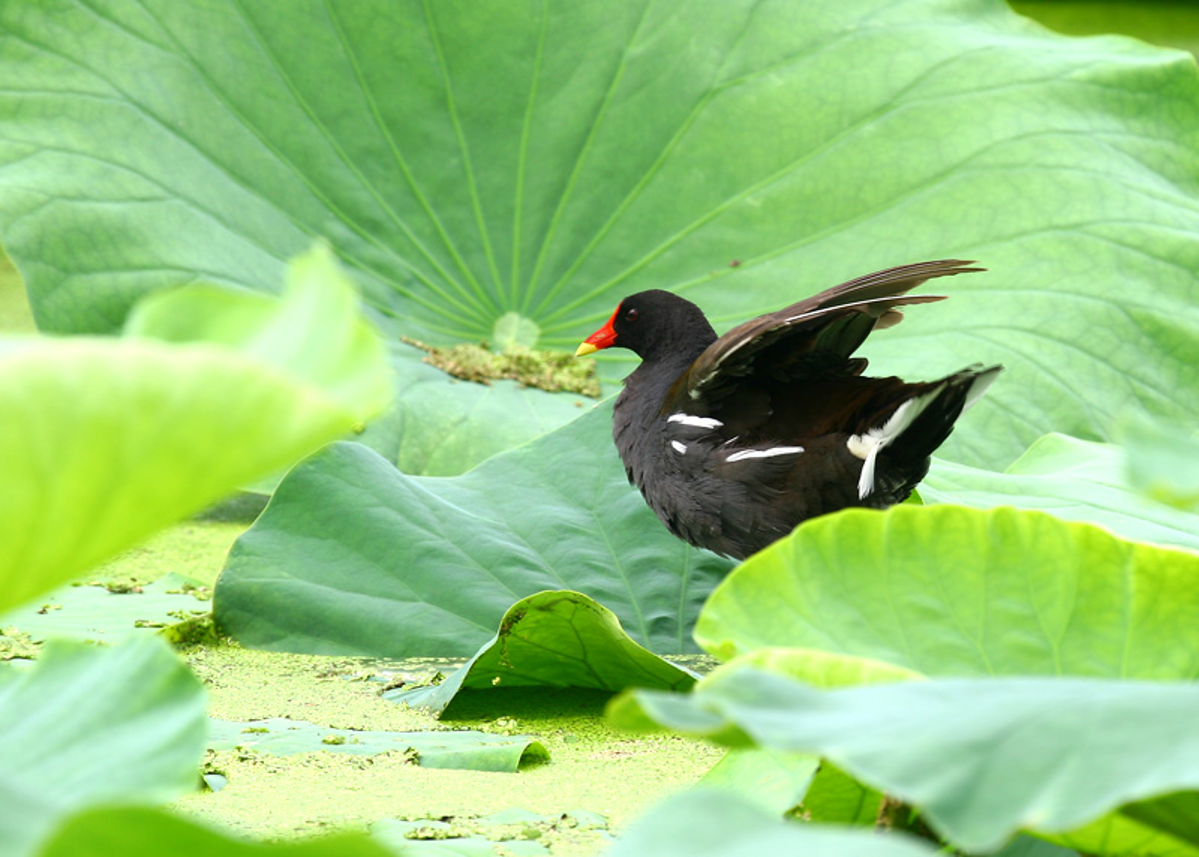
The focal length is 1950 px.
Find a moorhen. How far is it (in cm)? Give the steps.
Location: (777, 409)
Edges: (615, 433), (1001, 367)
Span in the image = sqrt((1001 - 615)**2 + (433 - 367)**2) = 392 px
Real span ~ 25.3 cm
Depth = focal length * real span / span in the image = 1950 * 25.3 / 392 = 125.9 cm
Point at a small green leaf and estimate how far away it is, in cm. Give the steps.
Location: (555, 655)
Edges: (384, 694), (693, 673)
Span in the image = sqrt((693 - 384)**2 + (694 - 673)**2) = 310 px
Real span ~ 17.5 cm
Depth = focal length * real span / span in the image = 1950 * 17.5 / 310 = 110.1 cm
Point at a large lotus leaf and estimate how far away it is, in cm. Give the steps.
Location: (457, 550)
Edges: (224, 573), (723, 559)
Span in the image = sqrt((723 - 224)**2 + (573 - 559)**2) = 499 px
Real span ~ 31.7 cm
Depth = focal length * real span / span in the image = 1950 * 31.7 / 499 = 123.9 cm
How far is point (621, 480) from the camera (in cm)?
133.5
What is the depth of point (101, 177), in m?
1.543
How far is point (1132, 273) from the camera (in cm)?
162.8
